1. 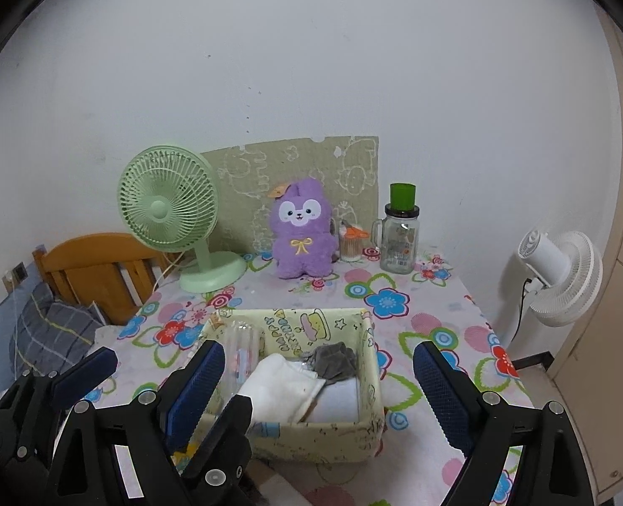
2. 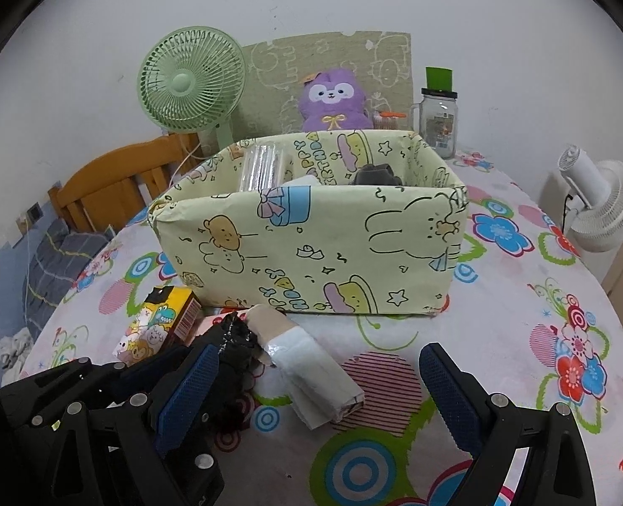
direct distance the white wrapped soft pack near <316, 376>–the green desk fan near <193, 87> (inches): 18.0
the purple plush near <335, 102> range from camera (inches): 17.4
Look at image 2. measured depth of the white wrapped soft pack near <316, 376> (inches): 5.1
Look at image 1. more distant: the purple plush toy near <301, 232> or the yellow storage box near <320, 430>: purple plush toy
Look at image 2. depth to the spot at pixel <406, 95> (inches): 19.4
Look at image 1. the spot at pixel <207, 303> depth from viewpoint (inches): 19.4
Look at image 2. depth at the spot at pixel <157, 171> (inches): 26.0
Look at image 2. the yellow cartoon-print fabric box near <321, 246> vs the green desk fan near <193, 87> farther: green desk fan
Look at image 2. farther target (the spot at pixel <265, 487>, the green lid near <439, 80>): green lid near <439, 80>
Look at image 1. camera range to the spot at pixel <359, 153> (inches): 22.3
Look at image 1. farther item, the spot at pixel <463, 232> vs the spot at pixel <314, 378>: spot at pixel <463, 232>
